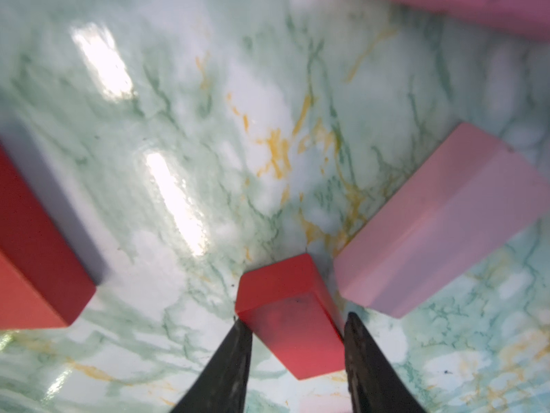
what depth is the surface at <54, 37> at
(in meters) 0.052 m
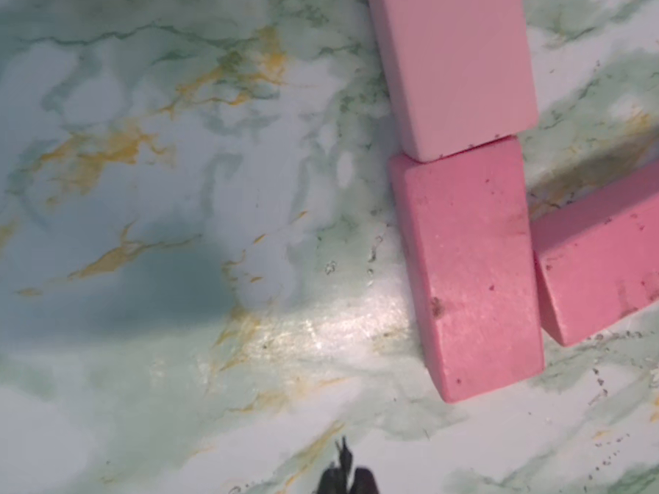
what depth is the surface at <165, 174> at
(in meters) 0.116 m
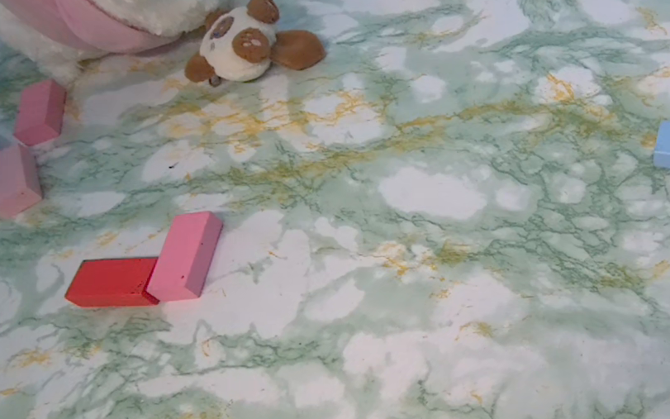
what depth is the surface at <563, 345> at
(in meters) 0.297 m
